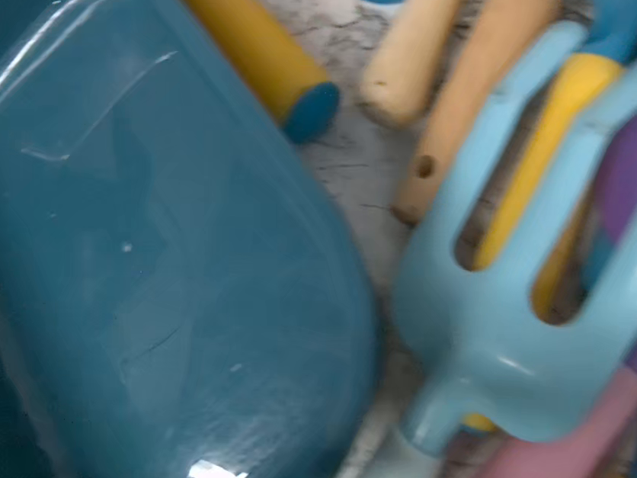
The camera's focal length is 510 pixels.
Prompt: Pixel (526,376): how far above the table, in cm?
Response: about 3.5 centimetres

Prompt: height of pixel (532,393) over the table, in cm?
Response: about 3.5 centimetres

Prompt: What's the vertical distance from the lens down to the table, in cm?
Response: about 17.4 centimetres

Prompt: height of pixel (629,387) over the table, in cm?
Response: about 2.9 centimetres

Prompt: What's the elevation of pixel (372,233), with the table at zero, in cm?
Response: about 0.0 centimetres

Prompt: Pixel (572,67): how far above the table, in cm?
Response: about 3.3 centimetres

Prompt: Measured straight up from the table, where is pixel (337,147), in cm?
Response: about 0.0 centimetres

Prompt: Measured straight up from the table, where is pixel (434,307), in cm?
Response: about 2.7 centimetres

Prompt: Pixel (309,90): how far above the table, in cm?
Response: about 2.5 centimetres

